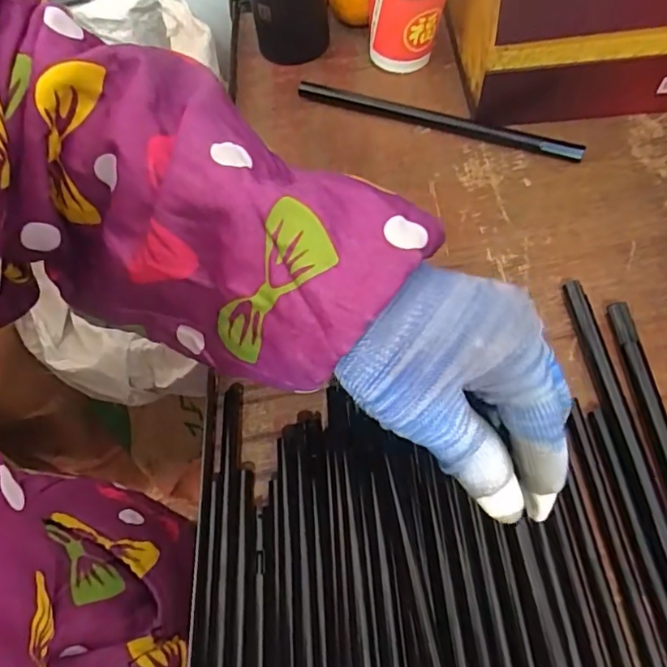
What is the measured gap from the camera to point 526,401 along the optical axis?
0.183 meters

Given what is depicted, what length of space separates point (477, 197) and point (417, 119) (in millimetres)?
89

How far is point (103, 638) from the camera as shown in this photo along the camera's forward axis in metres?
0.284

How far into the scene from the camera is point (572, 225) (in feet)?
1.184

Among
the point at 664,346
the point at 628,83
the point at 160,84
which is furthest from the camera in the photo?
the point at 628,83

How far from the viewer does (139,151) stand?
0.207 meters

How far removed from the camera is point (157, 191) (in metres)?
0.208

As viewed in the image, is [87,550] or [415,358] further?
[87,550]

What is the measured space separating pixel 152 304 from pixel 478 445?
0.153 metres

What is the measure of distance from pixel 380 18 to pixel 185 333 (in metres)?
0.324

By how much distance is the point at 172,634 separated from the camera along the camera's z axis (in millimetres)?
297

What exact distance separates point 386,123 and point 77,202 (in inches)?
10.66

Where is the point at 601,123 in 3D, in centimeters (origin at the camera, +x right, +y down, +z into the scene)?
(21.0, -16.4, 40.5)

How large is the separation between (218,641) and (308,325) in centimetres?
16.0

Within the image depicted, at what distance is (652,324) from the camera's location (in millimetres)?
319

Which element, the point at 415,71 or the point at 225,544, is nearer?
the point at 225,544

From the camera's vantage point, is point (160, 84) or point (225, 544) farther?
point (225, 544)

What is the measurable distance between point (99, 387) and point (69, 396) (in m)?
0.131

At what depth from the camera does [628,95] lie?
1.292 ft

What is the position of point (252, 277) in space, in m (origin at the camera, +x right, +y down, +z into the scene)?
(-0.030, -0.021, 0.192)

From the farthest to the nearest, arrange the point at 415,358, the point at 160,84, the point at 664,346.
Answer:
the point at 664,346, the point at 160,84, the point at 415,358

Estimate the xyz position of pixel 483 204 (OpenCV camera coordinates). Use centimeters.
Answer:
(10.9, -9.3, 37.6)

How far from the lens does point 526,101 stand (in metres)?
0.397
